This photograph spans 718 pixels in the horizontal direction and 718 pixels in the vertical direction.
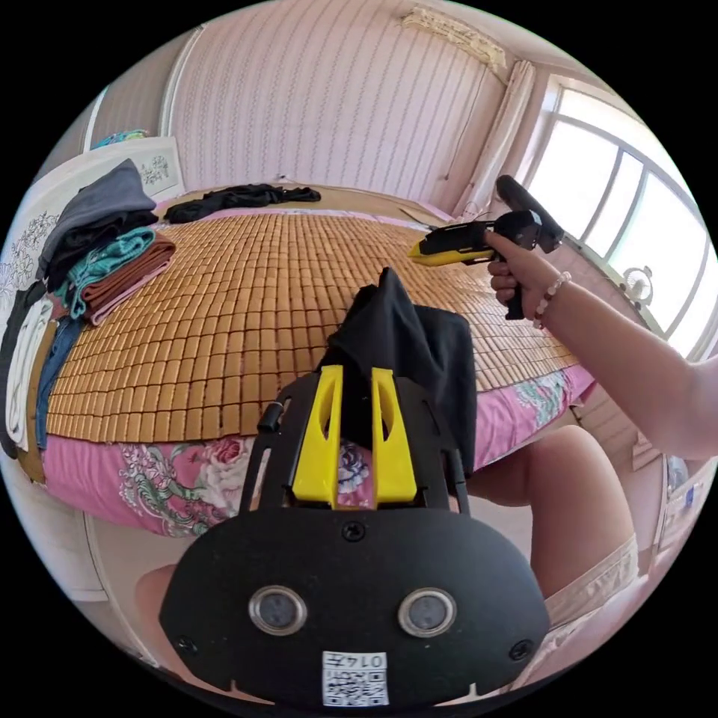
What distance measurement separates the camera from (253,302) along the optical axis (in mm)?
364

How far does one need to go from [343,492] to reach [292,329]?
265 mm

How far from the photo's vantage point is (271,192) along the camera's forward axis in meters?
0.853

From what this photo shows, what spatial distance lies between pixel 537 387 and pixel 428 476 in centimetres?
54.6

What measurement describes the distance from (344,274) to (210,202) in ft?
2.972

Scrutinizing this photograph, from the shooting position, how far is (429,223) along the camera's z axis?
1163 mm

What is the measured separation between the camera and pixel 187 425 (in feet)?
0.690

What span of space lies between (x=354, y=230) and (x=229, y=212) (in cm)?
64.0

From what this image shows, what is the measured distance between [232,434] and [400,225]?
3.751 ft

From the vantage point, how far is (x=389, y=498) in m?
0.060

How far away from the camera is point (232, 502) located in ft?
0.601

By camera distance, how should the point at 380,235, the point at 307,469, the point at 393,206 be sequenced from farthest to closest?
the point at 393,206, the point at 380,235, the point at 307,469

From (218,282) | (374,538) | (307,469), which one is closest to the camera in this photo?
(374,538)

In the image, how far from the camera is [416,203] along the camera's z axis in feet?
5.523

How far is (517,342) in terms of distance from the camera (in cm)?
50.1

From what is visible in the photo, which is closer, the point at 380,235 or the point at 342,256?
the point at 342,256

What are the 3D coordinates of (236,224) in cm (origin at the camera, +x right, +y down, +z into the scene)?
(-47.9, -54.2, 61.8)

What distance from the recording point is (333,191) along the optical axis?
4.273ft

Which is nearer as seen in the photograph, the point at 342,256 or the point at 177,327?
the point at 177,327

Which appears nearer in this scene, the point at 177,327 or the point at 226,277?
the point at 177,327

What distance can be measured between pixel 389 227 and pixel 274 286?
0.730 metres

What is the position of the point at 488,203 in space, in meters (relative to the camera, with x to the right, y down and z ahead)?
(1.369, -1.734, 1.601)

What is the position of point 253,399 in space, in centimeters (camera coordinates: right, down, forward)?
(-14.2, 4.5, 25.5)
